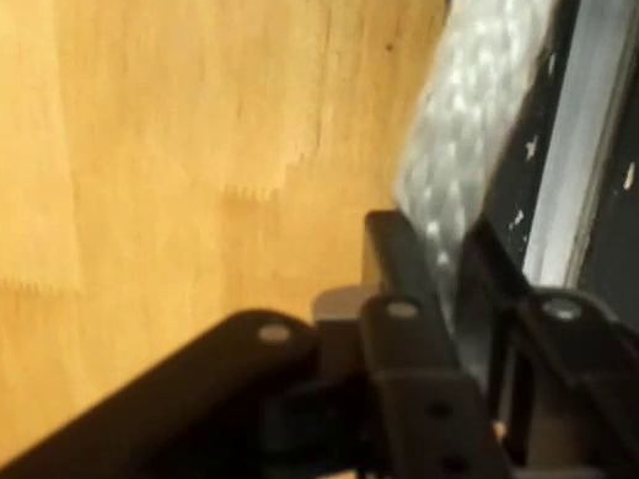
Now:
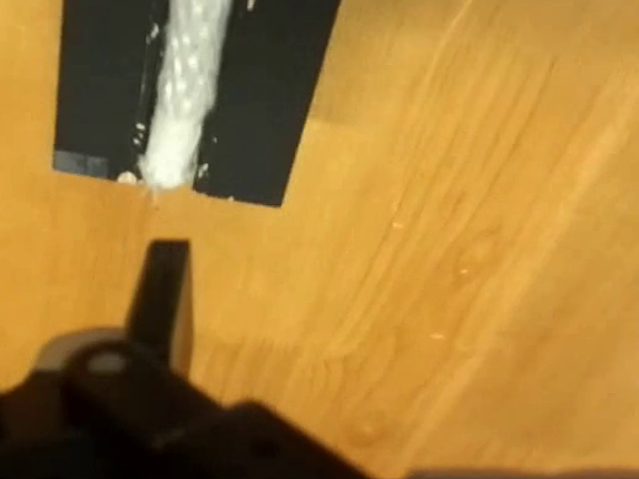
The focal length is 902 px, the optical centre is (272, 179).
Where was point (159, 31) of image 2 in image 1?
[524, 217]
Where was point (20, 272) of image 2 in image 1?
hidden
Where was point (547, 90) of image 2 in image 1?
out of view
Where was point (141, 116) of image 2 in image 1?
hidden
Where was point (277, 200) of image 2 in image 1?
out of view
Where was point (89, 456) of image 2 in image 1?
on the gripper
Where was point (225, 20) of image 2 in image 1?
[595, 207]
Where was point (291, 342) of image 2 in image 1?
out of view
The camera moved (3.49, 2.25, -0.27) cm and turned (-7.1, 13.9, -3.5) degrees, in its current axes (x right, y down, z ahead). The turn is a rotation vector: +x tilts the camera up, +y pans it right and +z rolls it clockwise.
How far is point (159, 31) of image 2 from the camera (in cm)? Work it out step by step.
In image 1: (524, 217)
Lens distortion: small
Without the rotation = (524, 217) rotated by (7.1, -13.9, 3.5) degrees = (300, 113)
Shift in x = 300 − 159 = 141 px
Pixels from centre = 300 − 272 = 28 px
Depth = (focal length × move right − pixels from centre × move ahead) ÷ shift = (902 × 3.49 − 28 × (-0.27)) ÷ 141 = (3147.98 − (-7.56)) ÷ 141 = 3155.54 ÷ 141 = 22.4 cm
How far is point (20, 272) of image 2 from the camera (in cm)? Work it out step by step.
In image 1: hidden, so can't triangulate
Depth ≈ 37.1 cm
